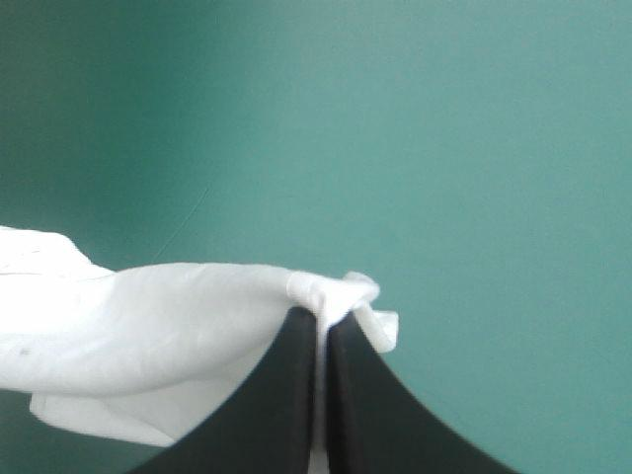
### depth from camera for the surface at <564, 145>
Approx. 320 mm

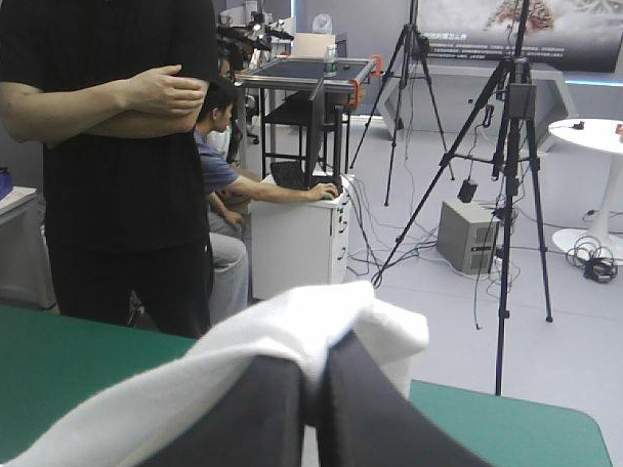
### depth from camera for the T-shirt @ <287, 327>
Approx. 105 mm

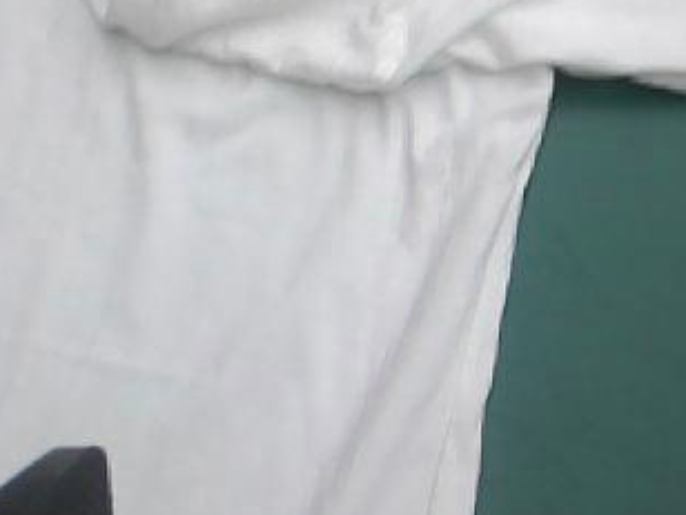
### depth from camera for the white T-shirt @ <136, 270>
Approx. 445 mm

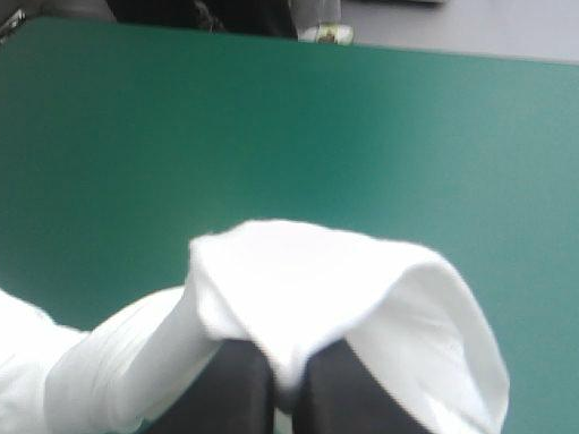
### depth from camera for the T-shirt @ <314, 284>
Approx. 113 mm

